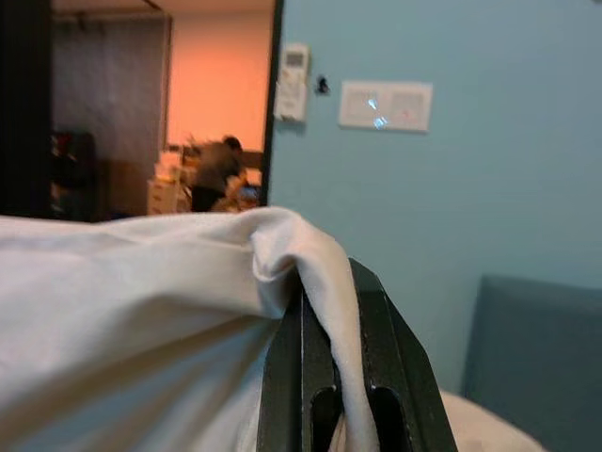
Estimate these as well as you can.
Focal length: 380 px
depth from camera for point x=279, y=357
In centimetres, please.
about 7.1 centimetres
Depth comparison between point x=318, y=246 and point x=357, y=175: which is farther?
point x=357, y=175
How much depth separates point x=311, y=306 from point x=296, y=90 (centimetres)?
about 78.5 centimetres
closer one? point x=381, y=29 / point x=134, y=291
point x=134, y=291
